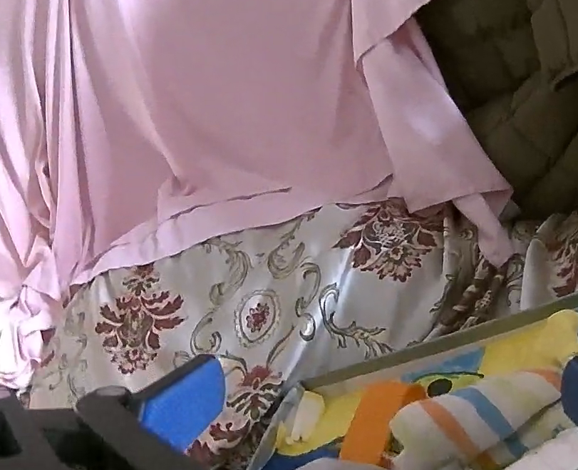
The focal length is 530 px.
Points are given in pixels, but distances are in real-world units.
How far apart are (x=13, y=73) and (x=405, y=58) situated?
3.126 ft

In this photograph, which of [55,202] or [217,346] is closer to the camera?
[217,346]

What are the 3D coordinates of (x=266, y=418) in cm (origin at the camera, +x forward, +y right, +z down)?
(54.3, -2.8, 19.4)

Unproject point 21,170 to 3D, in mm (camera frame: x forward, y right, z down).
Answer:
(1125, -637, -147)

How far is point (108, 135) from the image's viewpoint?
1057mm

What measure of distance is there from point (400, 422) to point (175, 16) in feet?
3.133

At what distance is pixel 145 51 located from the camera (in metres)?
1.015

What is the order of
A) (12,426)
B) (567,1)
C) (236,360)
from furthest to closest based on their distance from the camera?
(236,360)
(567,1)
(12,426)

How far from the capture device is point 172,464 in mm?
71

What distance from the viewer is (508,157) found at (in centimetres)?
62.0

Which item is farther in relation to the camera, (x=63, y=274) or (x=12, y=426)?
(x=63, y=274)

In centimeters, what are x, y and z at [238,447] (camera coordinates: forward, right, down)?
(52.2, -5.9, 22.0)

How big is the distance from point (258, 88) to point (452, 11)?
1.497 ft

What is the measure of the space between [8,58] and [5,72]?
3.3 cm

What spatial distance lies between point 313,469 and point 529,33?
567mm

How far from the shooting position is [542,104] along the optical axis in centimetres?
56.3

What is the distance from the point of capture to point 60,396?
65.1 centimetres

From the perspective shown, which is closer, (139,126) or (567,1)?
(567,1)

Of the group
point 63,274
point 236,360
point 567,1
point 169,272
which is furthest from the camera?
point 63,274

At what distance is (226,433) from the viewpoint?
52.5 cm

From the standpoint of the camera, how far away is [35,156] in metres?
1.117

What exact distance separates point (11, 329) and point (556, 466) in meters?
0.934

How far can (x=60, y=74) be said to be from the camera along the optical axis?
1.054 m
